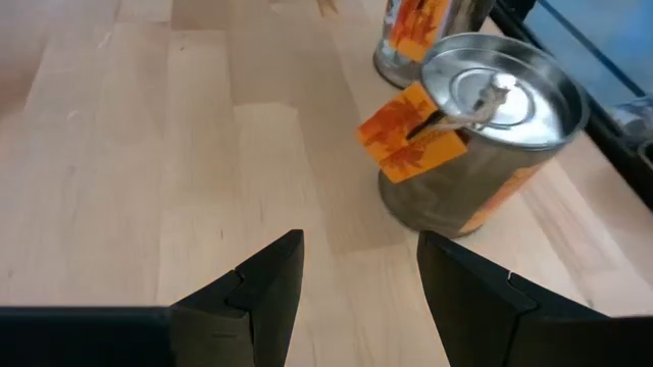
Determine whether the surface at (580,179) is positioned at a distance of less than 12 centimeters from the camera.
No.
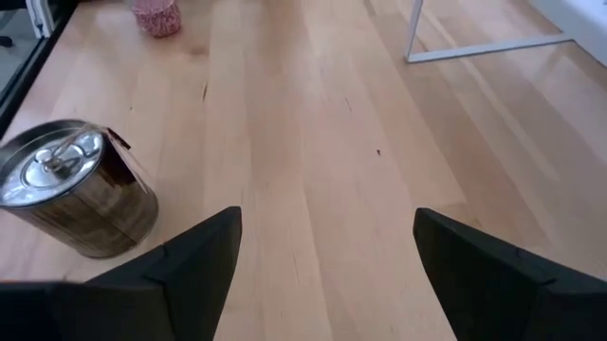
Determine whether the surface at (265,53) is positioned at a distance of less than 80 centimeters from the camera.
Yes.
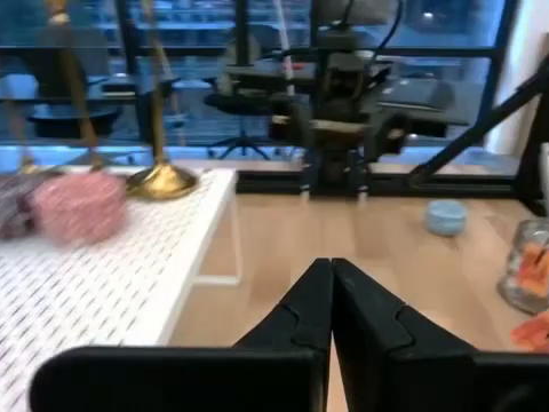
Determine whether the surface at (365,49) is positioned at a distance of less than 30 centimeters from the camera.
No.
